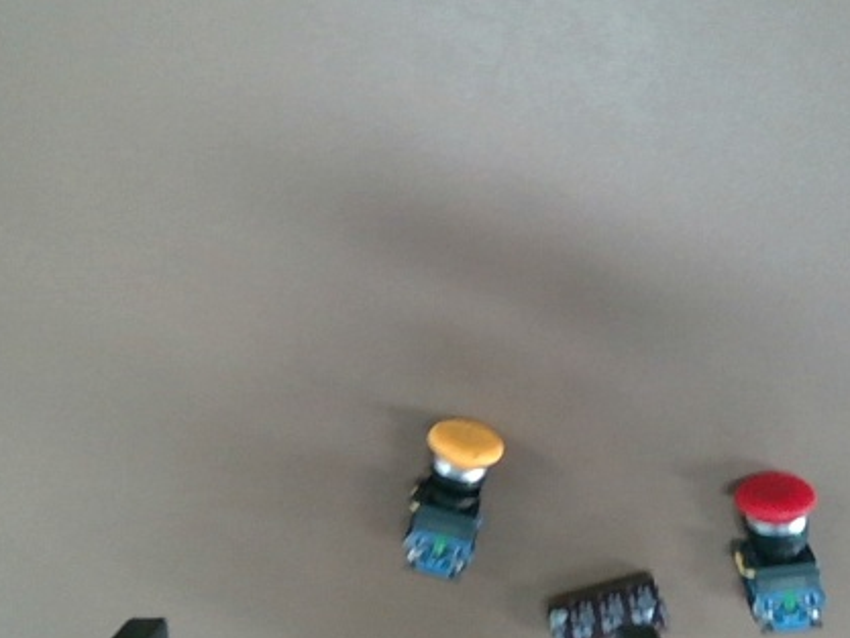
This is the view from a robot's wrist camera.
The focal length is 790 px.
**What would you say the width of the red-capped button at pixel (769, 498) is?
A) 16.8 cm
B) 8.2 cm
C) 2.0 cm
D) 4.0 cm**
D

**Estimate the distance from the camera to the red-capped button at pixel (769, 498).
A) 83.9 cm
B) 9.5 cm
C) 40.5 cm
D) 19.6 cm**
C

